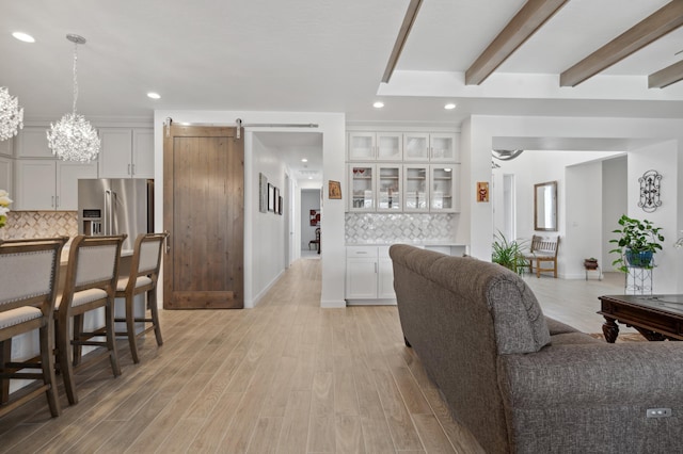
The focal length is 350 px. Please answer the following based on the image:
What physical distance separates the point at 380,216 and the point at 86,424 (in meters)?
4.19

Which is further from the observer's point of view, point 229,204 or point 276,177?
point 276,177

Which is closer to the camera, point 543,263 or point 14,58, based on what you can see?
point 14,58

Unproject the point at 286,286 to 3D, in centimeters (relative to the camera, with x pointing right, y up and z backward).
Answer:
(-98, -105, -629)

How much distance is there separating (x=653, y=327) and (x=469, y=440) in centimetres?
159

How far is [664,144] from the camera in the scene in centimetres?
504

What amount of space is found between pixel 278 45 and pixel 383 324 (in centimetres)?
294

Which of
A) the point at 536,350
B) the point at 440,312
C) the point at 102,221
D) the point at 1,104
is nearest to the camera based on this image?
the point at 536,350

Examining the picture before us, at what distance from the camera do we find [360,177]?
515cm

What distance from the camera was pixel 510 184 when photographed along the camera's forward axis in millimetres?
8484

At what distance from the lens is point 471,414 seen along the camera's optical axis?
1.57 metres

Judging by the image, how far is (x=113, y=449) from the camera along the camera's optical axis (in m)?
1.66

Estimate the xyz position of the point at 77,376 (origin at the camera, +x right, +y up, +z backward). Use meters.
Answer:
(-1.84, -1.04, -2.46)

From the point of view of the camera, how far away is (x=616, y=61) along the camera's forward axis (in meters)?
3.36

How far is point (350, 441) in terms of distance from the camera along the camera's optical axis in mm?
1731

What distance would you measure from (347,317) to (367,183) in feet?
6.53

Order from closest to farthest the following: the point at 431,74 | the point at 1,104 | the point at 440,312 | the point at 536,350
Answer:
the point at 536,350, the point at 440,312, the point at 1,104, the point at 431,74

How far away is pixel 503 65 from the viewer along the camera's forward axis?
3.88 m

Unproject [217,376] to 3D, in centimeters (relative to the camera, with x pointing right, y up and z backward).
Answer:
(-87, -106, -249)

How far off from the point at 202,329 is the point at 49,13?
2914 mm

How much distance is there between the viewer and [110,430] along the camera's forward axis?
1818mm

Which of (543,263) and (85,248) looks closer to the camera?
(85,248)

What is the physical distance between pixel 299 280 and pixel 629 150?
5.96m
